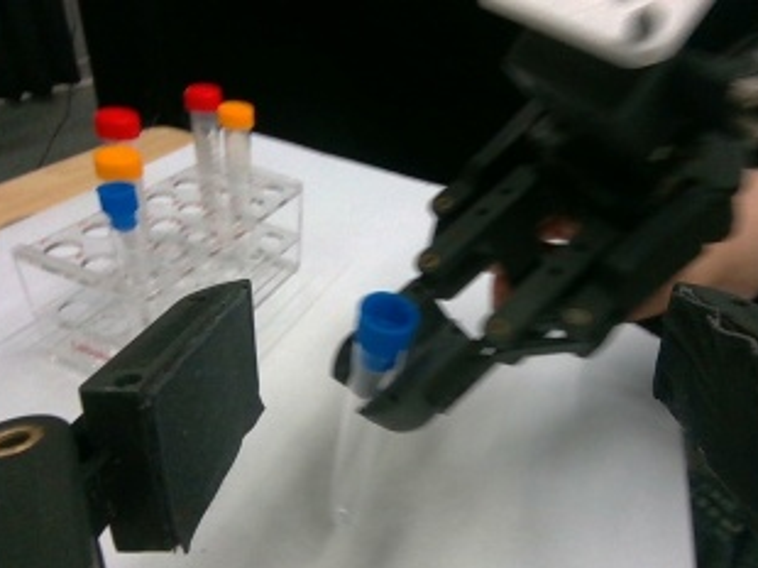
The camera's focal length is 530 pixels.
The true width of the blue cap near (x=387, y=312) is 1.6 cm.
